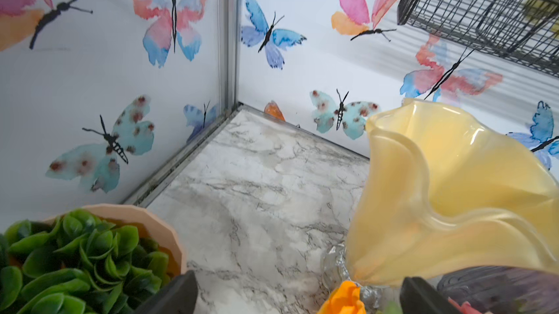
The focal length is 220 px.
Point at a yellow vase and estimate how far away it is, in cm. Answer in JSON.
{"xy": [462, 202], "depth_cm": 20.5}
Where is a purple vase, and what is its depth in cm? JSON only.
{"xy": [548, 307], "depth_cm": 21.4}
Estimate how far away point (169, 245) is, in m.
0.19
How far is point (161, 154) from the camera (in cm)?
42.1
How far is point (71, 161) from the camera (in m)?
0.28
